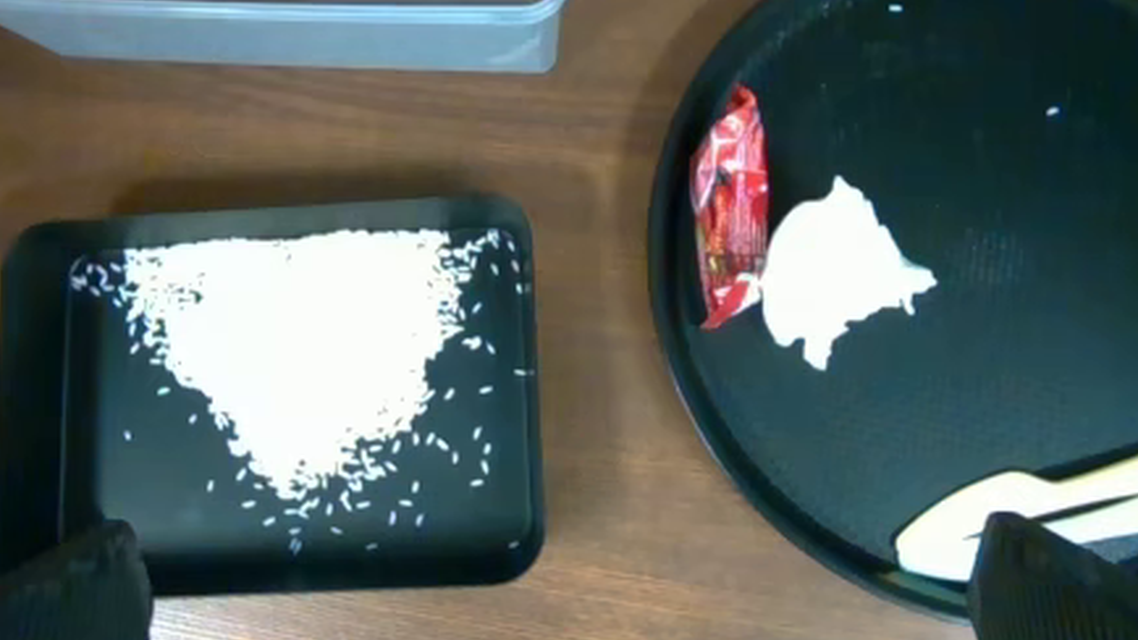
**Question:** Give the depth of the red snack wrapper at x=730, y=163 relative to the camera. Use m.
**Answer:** Roughly 0.421 m

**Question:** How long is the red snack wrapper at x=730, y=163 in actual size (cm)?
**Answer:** Roughly 10.0 cm

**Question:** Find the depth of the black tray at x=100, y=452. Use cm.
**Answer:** Roughly 44.3 cm

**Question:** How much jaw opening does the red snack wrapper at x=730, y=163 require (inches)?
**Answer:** Roughly 1.5 in

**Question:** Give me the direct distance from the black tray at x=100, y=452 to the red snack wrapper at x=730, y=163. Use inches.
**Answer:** Roughly 14.1 in

